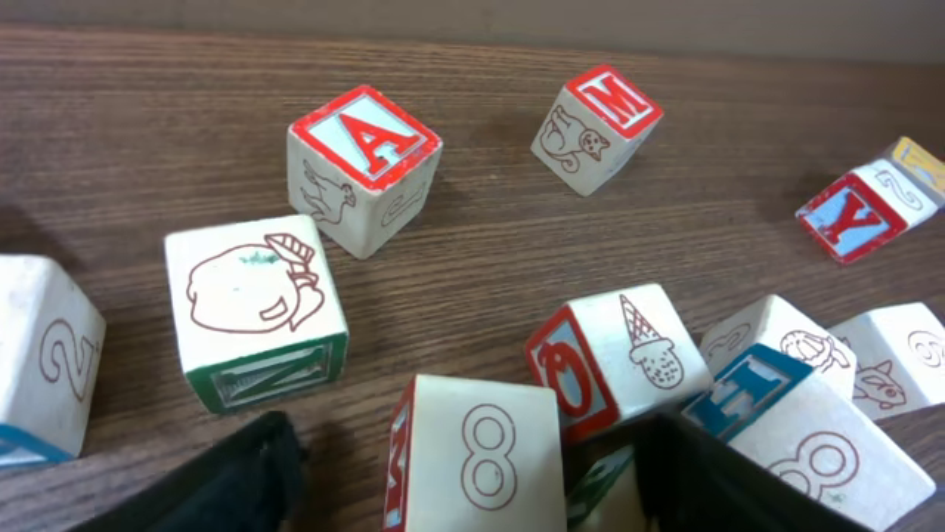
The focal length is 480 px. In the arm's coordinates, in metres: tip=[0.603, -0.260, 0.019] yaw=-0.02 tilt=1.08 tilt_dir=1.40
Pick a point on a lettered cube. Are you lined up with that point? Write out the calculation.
Lettered cube: pixel (365, 149)
Spot straight below the gripper: (469, 437)
Offset right in the image ≈ -0.030 m
Offset up in the image ≈ 0.069 m
Image right, in the arm's axes = (cos(yaw), sin(yaw)) = (cos(-0.02), sin(-0.02)) = (1.000, -0.020)
Image up, in the arm's axes = (-sin(yaw), cos(yaw)) = (0.020, 1.000)
Move = offset right * image right + offset up * image up = -0.030 * (1.000, -0.020) + 0.069 * (0.020, 1.000) = (-0.029, 0.070) m
Target = tip + move = (0.603, -0.260) + (-0.029, 0.070) = (0.574, -0.190) m
Distance to move = sqrt((-0.029)^2 + 0.070^2) = 0.076 m
Lined up (within 0.02 m)? 0.076 >= 0.02, so no
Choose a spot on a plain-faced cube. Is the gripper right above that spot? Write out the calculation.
Plain-faced cube: pixel (53, 324)
Spot straight below the gripper: (469, 437)
Offset right in the image ≈ -0.082 m
Offset up in the image ≈ 0.016 m
Image right, in the arm's axes = (cos(yaw), sin(yaw)) = (cos(-0.02), sin(-0.02)) = (1.000, -0.020)
Image up, in the arm's axes = (-sin(yaw), cos(yaw)) = (0.020, 1.000)
Move = offset right * image right + offset up * image up = -0.082 * (1.000, -0.020) + 0.016 * (0.020, 1.000) = (-0.082, 0.018) m
Target = tip + move = (0.603, -0.260) + (-0.082, 0.018) = (0.521, -0.242) m
Distance to move = sqrt((-0.082)^2 + 0.018^2) = 0.084 m
Lined up (within 0.02 m)? 0.084 >= 0.02, so no
